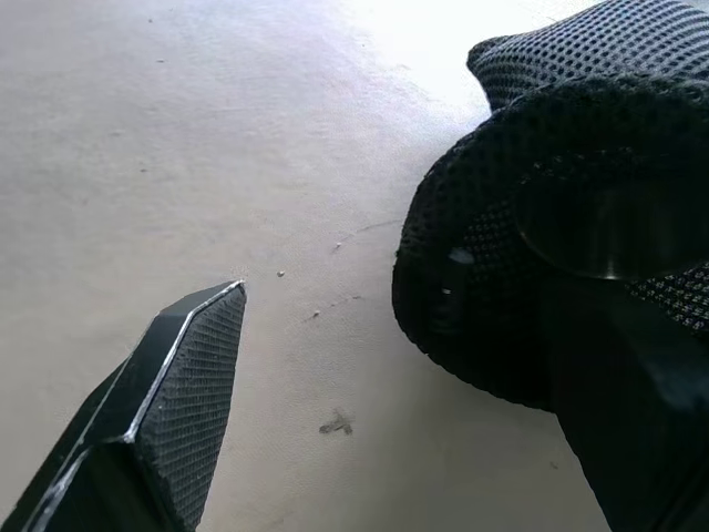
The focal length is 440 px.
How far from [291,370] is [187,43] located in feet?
0.643

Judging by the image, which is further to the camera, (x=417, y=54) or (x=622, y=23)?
(x=417, y=54)

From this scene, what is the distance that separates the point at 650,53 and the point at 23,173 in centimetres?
21.8

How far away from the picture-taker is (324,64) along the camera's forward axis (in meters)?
0.213

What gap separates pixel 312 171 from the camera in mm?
172

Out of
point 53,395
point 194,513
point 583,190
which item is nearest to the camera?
point 194,513

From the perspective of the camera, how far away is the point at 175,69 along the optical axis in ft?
0.715

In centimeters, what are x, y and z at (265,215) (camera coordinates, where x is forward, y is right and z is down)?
(16.0, -3.1, -1.7)

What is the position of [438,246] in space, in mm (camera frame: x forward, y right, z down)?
(97, 19, -4)

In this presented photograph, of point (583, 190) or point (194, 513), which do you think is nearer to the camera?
point (194, 513)

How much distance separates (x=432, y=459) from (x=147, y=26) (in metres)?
0.266

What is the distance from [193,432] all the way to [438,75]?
0.611 feet

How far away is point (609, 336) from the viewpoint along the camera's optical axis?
0.073 meters

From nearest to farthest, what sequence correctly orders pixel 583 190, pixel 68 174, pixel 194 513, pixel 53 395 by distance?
pixel 194 513 < pixel 583 190 < pixel 53 395 < pixel 68 174

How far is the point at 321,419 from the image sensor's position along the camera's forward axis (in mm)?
115

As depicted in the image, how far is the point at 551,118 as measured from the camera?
0.269 ft

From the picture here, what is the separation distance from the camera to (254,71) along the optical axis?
0.699 feet

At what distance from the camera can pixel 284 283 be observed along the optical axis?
14.2 cm

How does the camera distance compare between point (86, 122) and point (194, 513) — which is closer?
point (194, 513)

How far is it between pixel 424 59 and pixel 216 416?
0.190 meters

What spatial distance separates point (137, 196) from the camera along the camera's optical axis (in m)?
0.168

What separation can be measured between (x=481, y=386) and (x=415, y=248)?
35mm

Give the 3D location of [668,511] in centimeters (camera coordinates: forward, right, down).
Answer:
(5.9, 4.3, 3.4)
